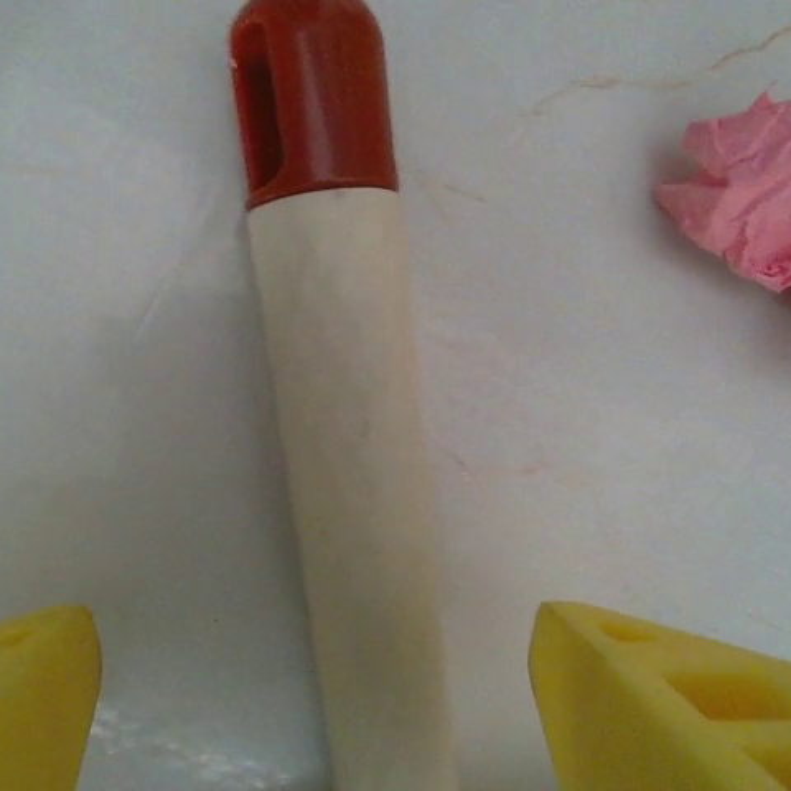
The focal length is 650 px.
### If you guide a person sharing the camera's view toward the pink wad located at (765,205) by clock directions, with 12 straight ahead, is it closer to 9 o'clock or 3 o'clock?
3 o'clock

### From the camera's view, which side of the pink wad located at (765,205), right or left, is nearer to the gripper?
left

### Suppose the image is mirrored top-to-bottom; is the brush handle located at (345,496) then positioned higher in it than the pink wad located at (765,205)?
yes

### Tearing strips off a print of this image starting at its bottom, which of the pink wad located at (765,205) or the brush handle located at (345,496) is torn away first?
the brush handle

